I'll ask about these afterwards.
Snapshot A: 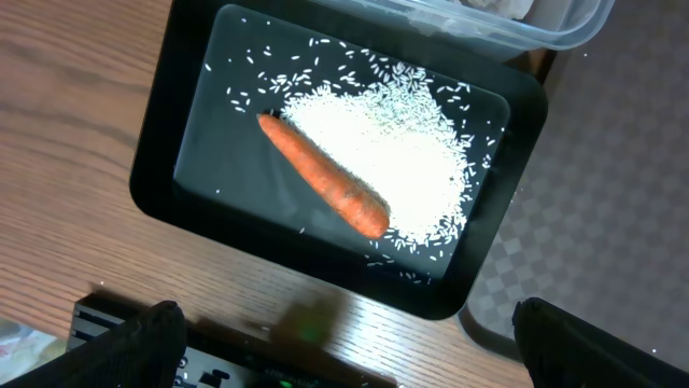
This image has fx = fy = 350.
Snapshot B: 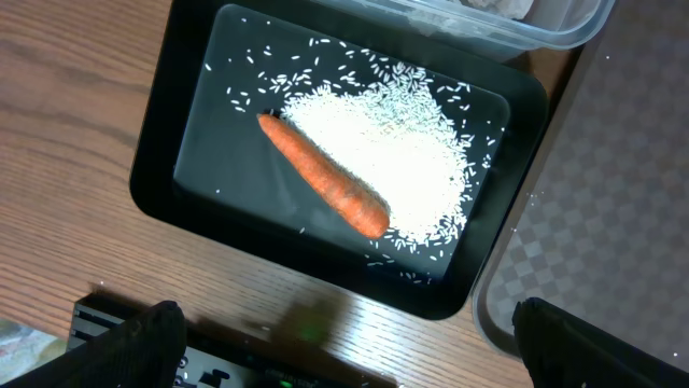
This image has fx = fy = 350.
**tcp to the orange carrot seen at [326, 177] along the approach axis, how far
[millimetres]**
179 mm

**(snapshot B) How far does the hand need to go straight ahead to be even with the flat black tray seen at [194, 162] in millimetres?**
211 mm

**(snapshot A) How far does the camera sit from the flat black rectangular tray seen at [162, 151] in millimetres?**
284 mm

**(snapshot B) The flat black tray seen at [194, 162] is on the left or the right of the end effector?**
Left

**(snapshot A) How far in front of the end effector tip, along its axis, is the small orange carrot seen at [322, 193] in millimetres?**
176 mm

